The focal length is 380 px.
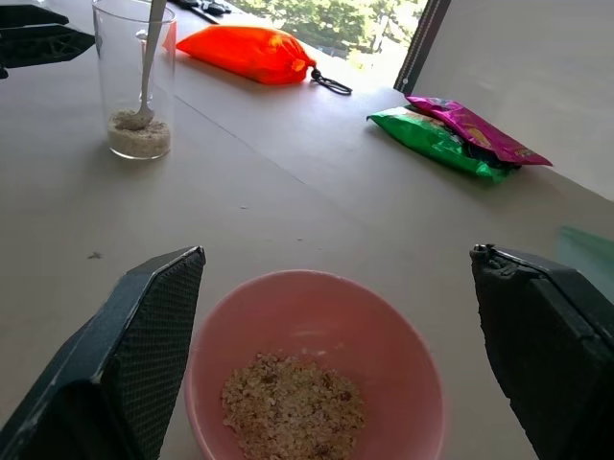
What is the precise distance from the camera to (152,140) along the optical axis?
353 millimetres

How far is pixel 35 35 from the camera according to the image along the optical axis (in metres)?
0.291

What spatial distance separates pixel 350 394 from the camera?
0.737 ft

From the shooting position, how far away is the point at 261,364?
0.225 metres

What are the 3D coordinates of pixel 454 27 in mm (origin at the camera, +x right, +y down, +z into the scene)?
(297, -412, 749)

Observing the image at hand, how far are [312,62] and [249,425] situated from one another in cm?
57.2

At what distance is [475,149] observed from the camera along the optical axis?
51.8cm

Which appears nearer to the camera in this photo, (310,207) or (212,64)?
(310,207)

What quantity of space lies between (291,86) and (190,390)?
0.520 metres

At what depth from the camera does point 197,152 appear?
0.395 meters

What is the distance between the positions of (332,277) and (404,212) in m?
0.210

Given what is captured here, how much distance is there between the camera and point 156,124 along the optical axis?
13.65 inches

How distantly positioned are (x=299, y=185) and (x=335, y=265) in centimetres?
11.2

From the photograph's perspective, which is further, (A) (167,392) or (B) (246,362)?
(B) (246,362)

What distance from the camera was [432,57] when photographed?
787mm

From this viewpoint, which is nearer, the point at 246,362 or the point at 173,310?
the point at 173,310

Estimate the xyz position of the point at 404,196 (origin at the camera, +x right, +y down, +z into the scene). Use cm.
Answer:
(11.4, -4.3, 43.3)

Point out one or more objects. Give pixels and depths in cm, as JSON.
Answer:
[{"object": "silver spoon", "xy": [153, 48], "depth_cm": 29.9}]
